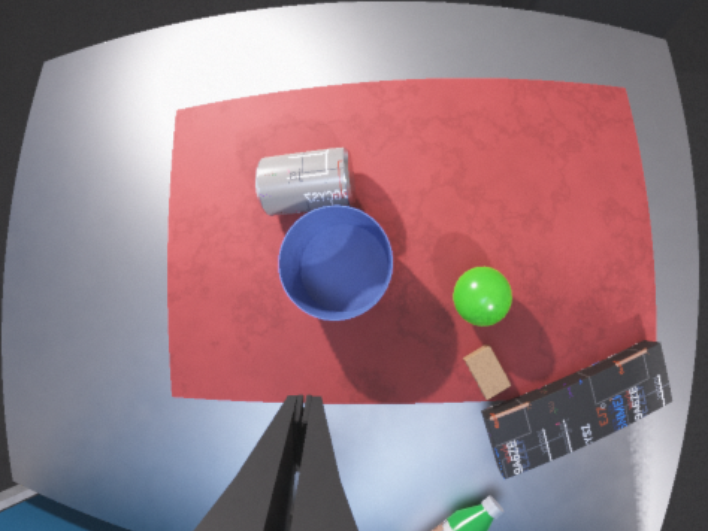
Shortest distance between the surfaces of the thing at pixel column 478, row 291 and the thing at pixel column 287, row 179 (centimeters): 15.2
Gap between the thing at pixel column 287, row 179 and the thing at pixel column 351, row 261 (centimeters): 0.7
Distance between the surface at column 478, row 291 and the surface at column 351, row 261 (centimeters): 16.4
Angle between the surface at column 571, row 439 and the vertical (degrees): 90
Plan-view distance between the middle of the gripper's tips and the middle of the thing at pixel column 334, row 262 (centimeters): 9.3
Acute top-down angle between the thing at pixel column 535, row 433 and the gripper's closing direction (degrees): 20
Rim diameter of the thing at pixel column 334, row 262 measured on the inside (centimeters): 12.3
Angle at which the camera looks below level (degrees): 81
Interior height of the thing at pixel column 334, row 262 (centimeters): 7.1
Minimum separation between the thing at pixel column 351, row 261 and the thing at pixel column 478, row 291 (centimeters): 7.5
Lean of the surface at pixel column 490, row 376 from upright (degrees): 90
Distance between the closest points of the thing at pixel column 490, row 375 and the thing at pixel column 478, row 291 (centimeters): 2.6
